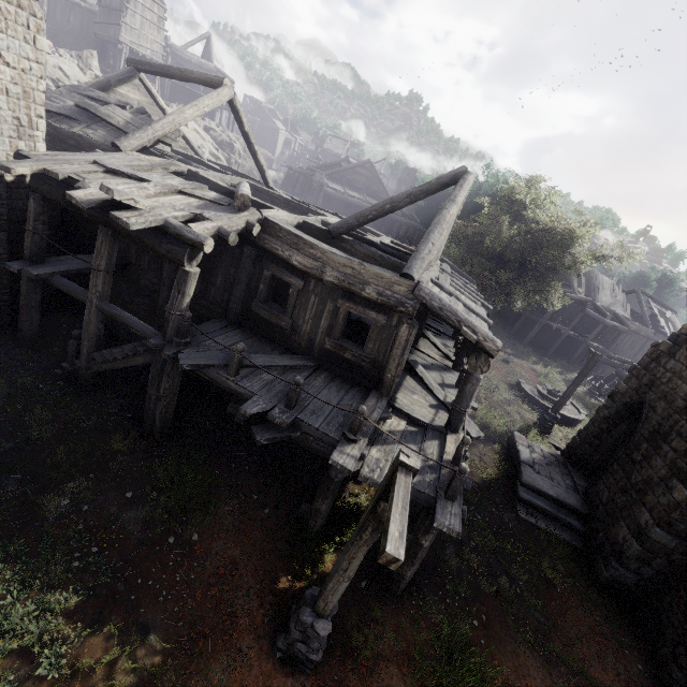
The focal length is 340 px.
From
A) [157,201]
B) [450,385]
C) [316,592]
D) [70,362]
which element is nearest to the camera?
[316,592]

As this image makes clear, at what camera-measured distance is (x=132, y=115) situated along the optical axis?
37.1ft

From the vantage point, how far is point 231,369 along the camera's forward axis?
25.2 feet

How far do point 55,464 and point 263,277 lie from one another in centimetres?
629

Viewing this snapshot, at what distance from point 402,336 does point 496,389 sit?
47.5ft

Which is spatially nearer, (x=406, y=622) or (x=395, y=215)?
(x=406, y=622)

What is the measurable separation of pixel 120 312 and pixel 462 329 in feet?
26.8

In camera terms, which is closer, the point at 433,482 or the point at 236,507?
the point at 433,482

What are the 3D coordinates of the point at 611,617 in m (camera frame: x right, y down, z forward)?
(7.47, 7.65, 9.58)

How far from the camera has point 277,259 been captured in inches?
364

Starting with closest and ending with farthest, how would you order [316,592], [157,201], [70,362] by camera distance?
[316,592]
[157,201]
[70,362]

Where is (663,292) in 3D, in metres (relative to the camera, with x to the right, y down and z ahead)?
(62.27, -9.91, 66.75)

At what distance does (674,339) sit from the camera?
39.5 feet

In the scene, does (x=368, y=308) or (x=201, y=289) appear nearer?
(x=368, y=308)

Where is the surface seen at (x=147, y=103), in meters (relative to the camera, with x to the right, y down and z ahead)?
(-8.48, -10.38, 14.87)

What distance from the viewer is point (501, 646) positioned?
7.59 metres

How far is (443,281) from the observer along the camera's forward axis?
11023mm

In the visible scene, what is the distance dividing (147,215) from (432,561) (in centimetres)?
1043

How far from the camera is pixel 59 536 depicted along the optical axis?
636 centimetres

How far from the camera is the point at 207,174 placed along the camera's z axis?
1305 cm

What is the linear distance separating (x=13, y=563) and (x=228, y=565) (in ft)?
11.6

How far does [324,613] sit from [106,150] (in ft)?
41.7

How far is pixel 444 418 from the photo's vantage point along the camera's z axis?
31.7 feet
